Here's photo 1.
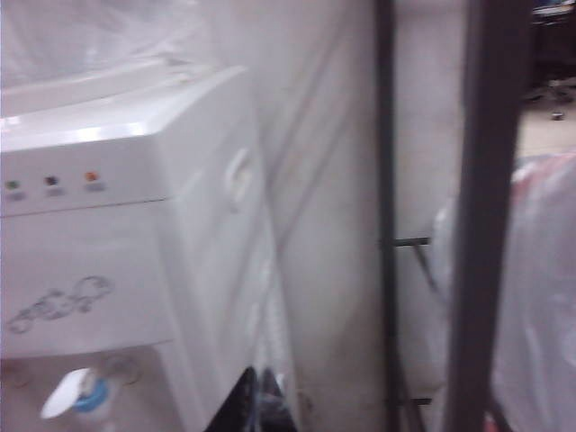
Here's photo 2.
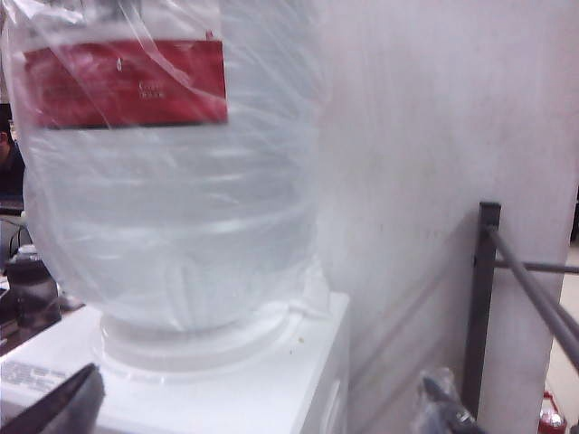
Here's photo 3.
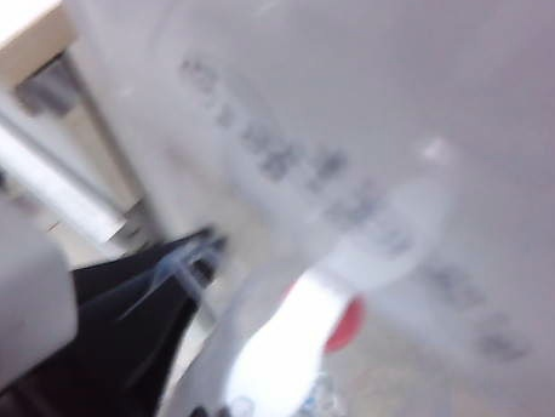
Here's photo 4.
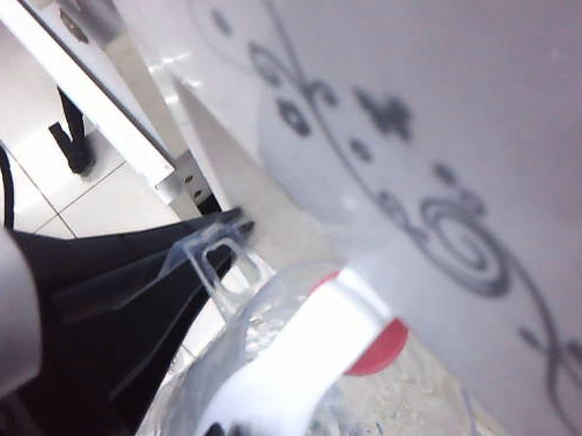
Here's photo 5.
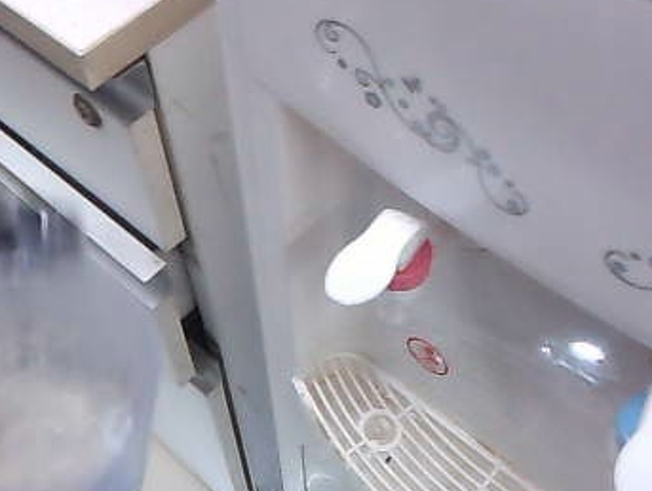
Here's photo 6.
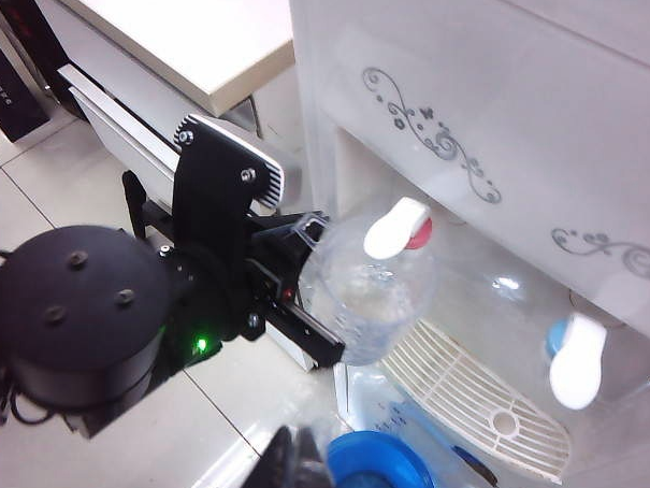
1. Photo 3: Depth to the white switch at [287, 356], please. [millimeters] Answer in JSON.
{"answer_mm": 140}
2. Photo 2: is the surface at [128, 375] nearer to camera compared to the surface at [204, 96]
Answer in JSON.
{"answer": false}
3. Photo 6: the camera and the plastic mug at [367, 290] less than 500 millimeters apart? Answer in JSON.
{"answer": true}
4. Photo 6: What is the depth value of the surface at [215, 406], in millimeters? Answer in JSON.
{"answer_mm": 1030}
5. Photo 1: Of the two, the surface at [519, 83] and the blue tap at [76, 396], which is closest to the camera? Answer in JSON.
{"answer": "surface at [519, 83]"}
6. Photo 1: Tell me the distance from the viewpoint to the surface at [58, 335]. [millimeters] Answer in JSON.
{"answer_mm": 279}
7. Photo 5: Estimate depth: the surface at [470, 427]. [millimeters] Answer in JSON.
{"answer_mm": 472}
